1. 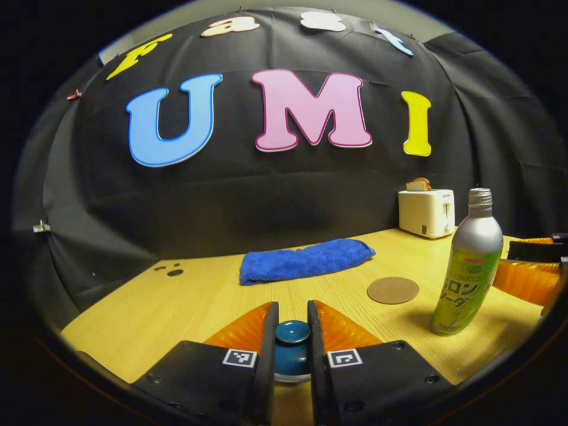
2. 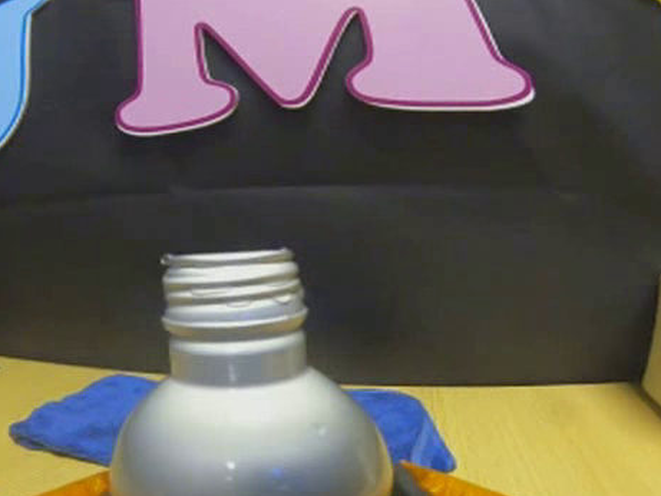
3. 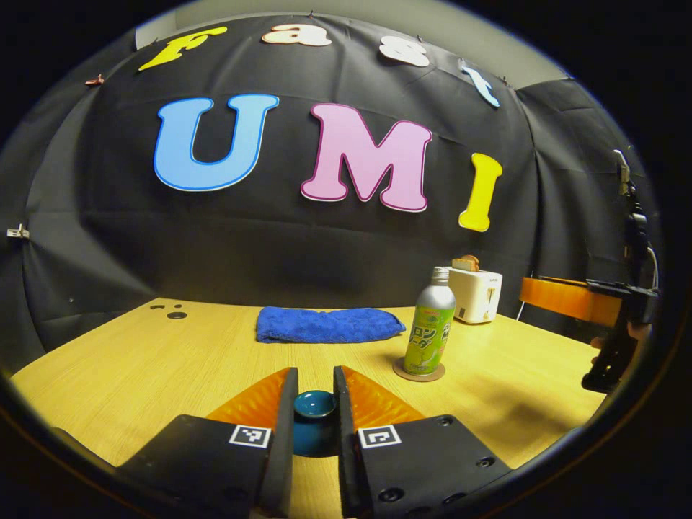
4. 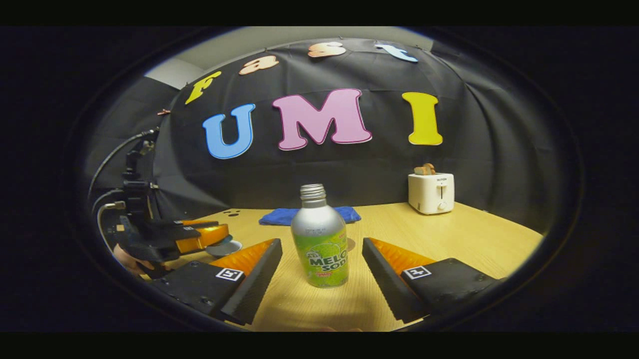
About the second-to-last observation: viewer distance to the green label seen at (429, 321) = 0.316 metres
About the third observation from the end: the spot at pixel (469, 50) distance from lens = 0.364 metres
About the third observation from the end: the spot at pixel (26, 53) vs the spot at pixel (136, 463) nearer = the spot at pixel (136, 463)
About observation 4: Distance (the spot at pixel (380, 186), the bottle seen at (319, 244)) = 0.558 metres
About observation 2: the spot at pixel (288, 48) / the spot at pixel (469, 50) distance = 0.163 metres
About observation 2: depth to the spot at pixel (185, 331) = 0.088 metres
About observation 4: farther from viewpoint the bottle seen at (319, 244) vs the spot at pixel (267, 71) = the spot at pixel (267, 71)
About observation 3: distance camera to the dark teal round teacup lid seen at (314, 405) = 0.101 metres
